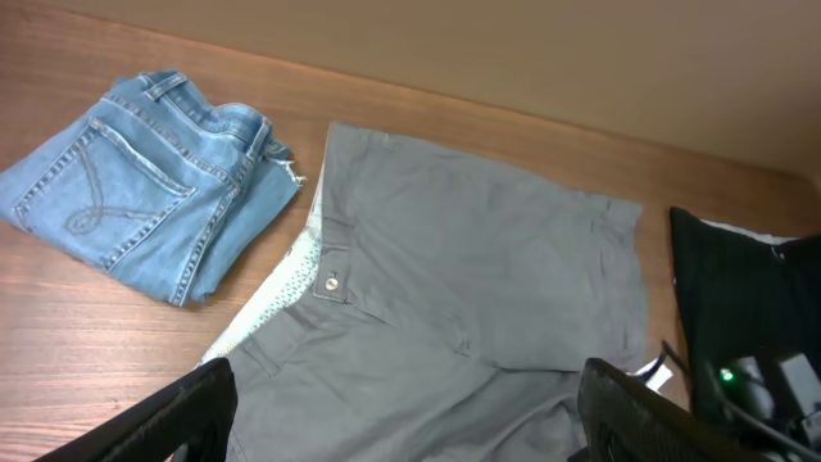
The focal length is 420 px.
To center on the cloth at 149,191, the arm must translate left.
In this image, the depth of the cloth at 149,191 is roughly 433 mm.
